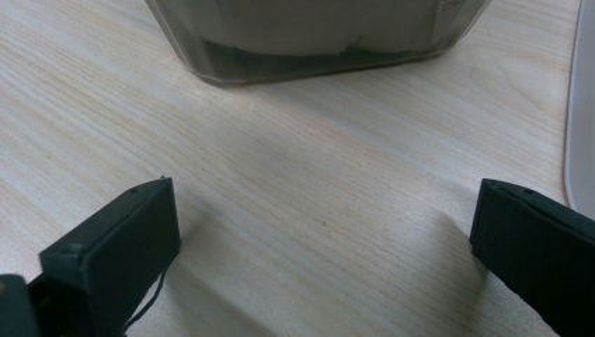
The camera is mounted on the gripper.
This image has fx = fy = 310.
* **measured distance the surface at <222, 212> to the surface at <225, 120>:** 38 millimetres
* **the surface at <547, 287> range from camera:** 64 millimetres
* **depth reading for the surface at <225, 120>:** 119 millimetres
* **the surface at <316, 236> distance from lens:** 98 millimetres
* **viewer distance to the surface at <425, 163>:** 111 millimetres
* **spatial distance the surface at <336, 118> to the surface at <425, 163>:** 37 millimetres
